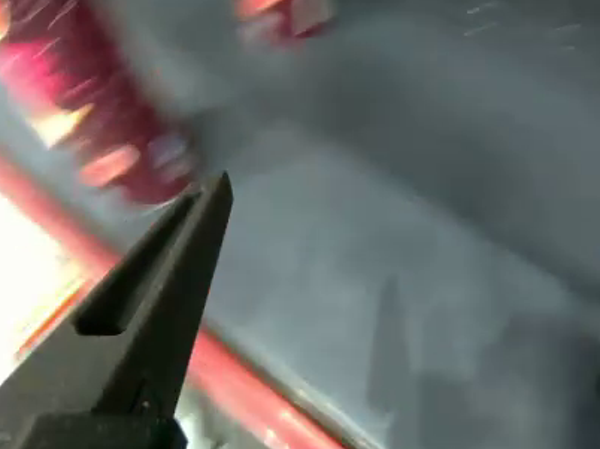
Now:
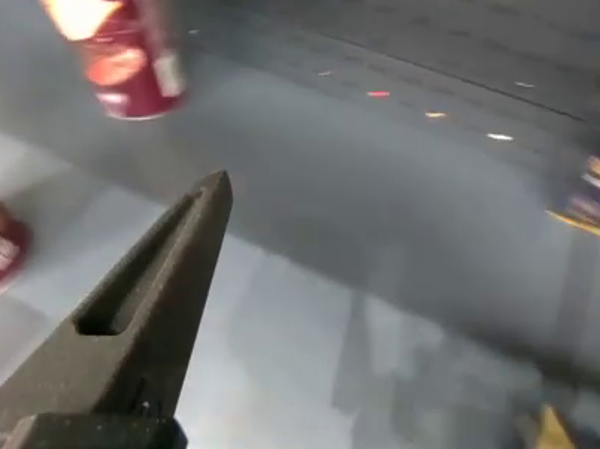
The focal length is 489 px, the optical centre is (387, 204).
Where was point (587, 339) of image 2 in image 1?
out of view
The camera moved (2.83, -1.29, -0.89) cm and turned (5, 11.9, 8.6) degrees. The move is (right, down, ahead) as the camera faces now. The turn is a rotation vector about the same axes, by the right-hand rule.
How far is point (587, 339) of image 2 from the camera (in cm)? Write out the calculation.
Same point in image 1: out of view, so can't triangulate
Depth by eye ≈ 31.8 cm
